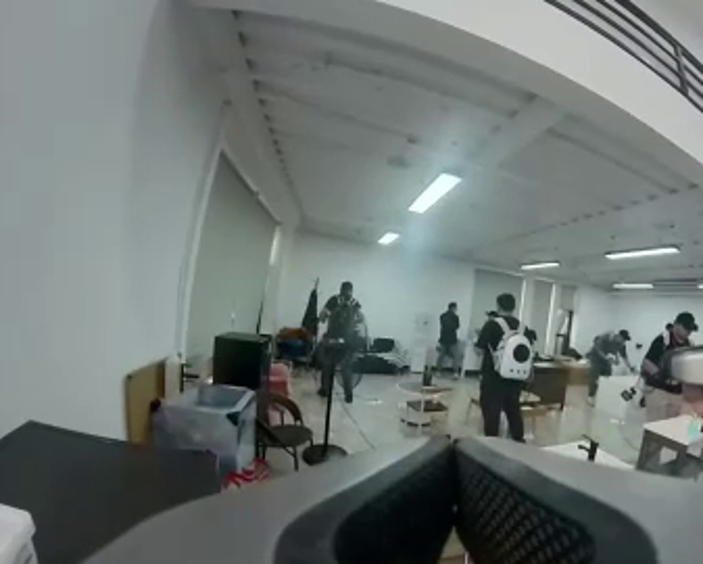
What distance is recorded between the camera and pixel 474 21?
3.494 ft

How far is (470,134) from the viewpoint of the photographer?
2300 mm

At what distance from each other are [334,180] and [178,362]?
291.8 cm

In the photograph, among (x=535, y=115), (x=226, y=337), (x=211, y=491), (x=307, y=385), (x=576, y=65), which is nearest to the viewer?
(x=211, y=491)

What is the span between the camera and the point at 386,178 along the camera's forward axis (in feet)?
12.092

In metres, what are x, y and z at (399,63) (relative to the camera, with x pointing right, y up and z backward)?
(0.226, 1.359, -1.729)

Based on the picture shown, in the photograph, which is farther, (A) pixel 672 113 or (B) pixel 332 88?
(B) pixel 332 88

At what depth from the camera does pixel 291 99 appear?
2.384 metres

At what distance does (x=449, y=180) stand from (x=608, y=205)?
83.12 inches

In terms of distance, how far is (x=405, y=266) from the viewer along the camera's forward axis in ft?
19.716

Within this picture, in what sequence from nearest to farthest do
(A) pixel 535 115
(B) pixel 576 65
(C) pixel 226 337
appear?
(B) pixel 576 65, (A) pixel 535 115, (C) pixel 226 337

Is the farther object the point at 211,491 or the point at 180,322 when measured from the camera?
the point at 180,322

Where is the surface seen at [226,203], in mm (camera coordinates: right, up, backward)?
(-1306, 789, -3273)

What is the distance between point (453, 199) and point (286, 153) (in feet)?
6.934

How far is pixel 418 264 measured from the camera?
5.979 meters

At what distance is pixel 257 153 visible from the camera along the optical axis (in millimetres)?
3128

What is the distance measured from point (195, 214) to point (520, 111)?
2.355 meters

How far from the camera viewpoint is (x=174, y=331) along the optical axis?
7.031 feet

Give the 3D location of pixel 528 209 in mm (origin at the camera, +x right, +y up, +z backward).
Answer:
(2257, 972, -3581)

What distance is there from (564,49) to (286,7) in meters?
1.315

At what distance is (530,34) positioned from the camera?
107.9 centimetres

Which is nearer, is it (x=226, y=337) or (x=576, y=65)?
(x=576, y=65)

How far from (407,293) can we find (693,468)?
16.624 ft
